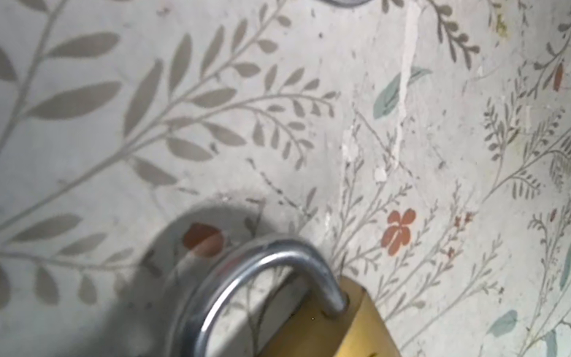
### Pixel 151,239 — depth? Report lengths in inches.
3.8 in

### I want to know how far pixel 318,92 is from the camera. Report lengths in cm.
11.1 cm

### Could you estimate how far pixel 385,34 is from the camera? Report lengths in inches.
4.7 in

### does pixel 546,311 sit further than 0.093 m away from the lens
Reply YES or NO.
YES

